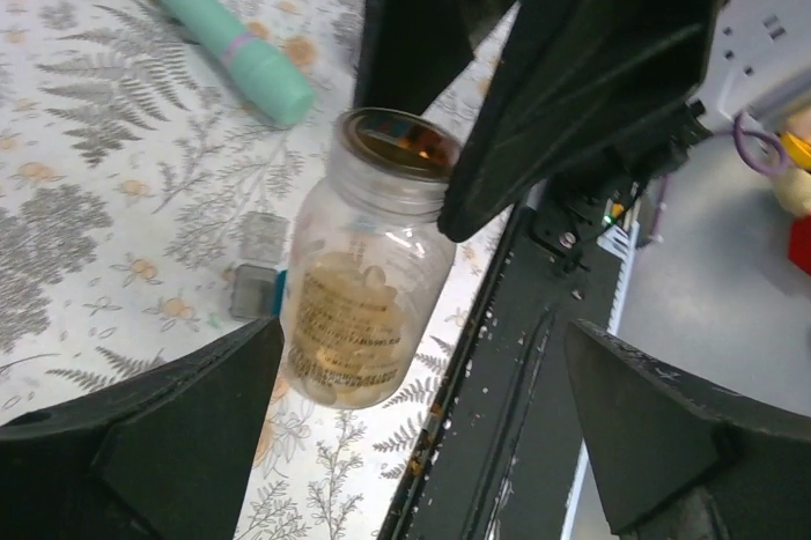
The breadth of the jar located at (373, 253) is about 46 millimetres.
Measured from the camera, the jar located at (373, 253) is 134 millimetres away.
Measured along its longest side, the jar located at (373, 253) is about 98 millimetres.
